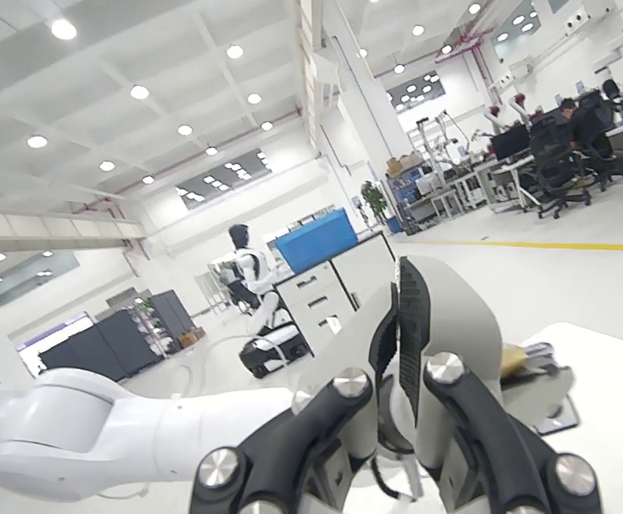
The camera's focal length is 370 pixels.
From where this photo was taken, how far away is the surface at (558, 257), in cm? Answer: 279.3 centimeters
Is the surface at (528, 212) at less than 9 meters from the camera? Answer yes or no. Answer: yes
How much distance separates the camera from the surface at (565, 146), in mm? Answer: 3881 millimeters
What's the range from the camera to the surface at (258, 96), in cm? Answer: 659.5 centimeters
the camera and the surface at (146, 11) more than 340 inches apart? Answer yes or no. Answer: no
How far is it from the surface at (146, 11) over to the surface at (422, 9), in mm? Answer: 4241 millimeters
